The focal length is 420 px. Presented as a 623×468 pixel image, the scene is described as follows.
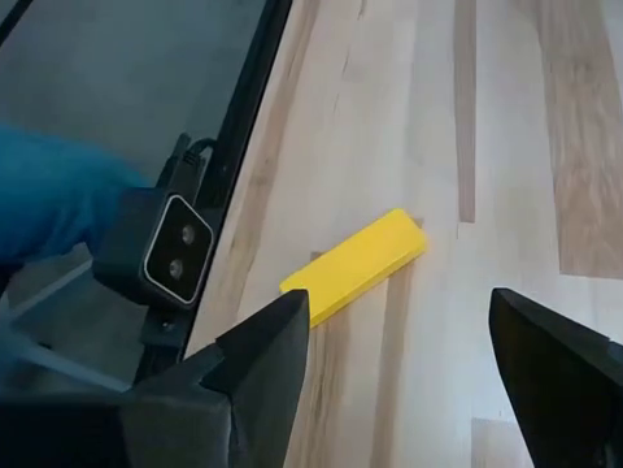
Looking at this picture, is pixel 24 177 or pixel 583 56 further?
pixel 24 177

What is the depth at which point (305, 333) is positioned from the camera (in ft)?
0.326

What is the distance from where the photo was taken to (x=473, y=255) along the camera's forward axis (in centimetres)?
21.5

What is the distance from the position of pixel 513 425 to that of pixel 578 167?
0.149 m

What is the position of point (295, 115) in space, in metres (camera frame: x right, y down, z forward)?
(-0.010, -0.078, 0.280)

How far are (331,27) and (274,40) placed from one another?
0.044m

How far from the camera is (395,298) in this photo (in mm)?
212

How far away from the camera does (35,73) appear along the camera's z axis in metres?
1.738

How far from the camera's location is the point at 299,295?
100 millimetres

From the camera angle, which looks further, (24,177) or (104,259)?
(24,177)

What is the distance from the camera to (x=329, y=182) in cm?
25.1

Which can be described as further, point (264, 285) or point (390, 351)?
point (264, 285)

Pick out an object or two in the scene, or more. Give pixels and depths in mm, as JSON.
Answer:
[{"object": "long yellow rectangular block", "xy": [354, 265], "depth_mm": 208}]

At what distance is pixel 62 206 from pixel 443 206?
0.547 m

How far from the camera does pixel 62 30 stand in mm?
1852

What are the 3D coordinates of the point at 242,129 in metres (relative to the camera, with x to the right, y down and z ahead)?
(-0.044, -0.068, 0.280)

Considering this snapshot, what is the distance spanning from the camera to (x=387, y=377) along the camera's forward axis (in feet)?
0.640

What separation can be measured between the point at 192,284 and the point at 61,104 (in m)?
1.721
